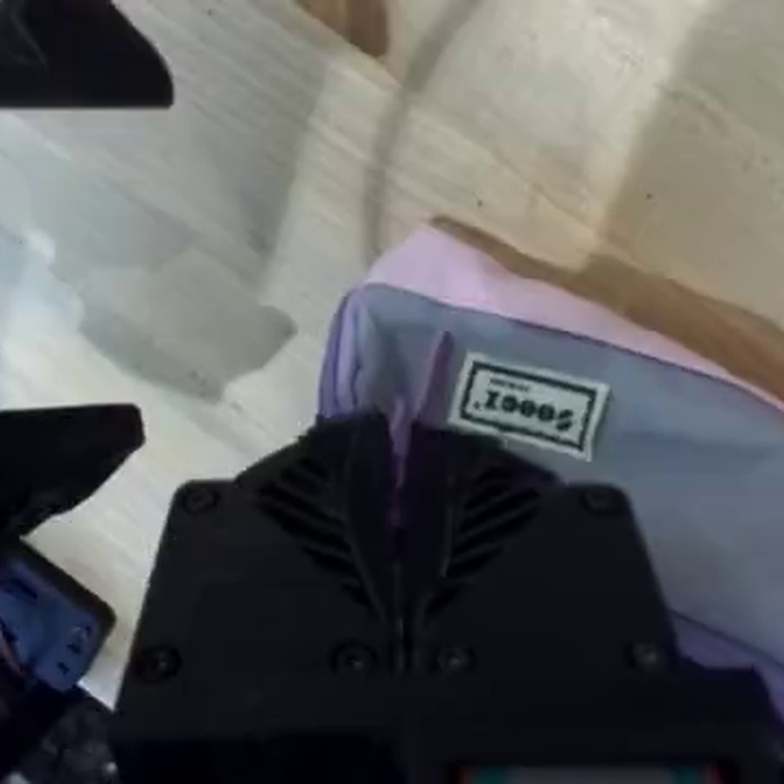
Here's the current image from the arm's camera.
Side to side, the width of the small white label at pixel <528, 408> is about 2 cm.
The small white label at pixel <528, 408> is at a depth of 20 cm.
